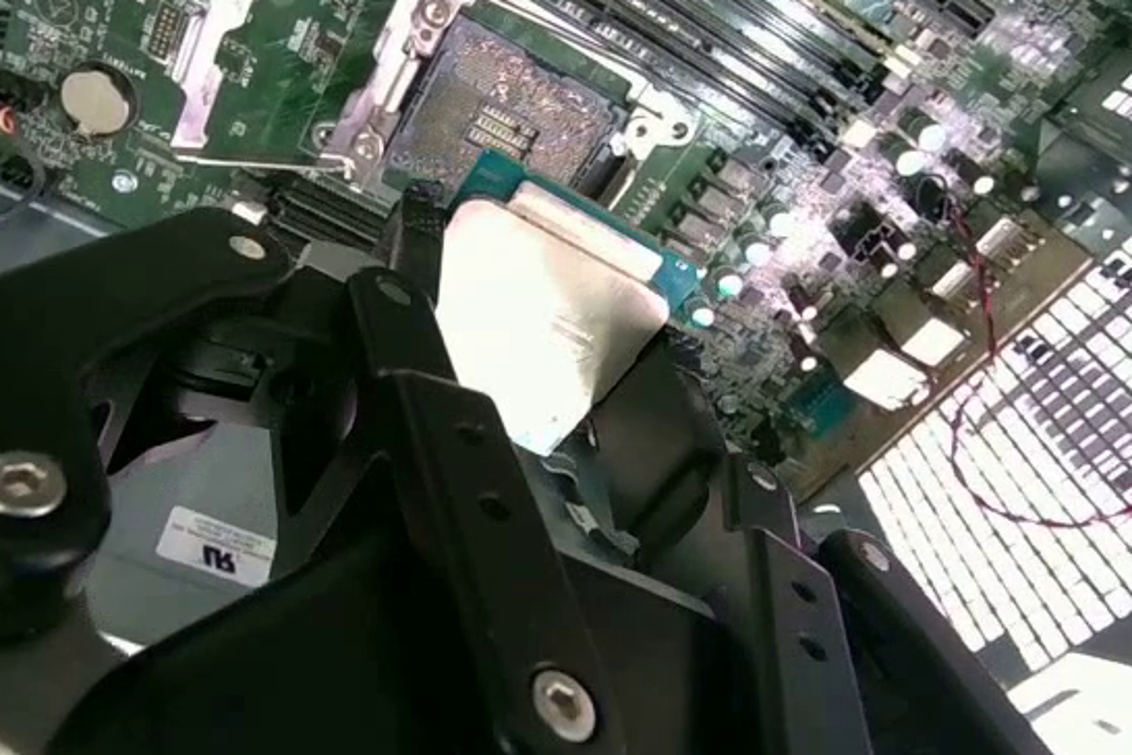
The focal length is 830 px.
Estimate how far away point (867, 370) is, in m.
0.270
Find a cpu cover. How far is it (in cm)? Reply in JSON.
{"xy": [212, 50], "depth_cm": 19.4}
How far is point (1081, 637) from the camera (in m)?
0.197
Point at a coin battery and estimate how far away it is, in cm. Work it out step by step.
Position in the image: (94, 98)
Edge pixels: (65, 116), (131, 83)
Span in pixels = √((131 - 65)² + (116 - 83)²) = 74 px
Actual span ≈ 2.3 cm
Distance from the camera = focal length × actual span / span in pixels = 830 × 2.3 / 74 = 25.8 cm
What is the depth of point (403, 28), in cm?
23.4
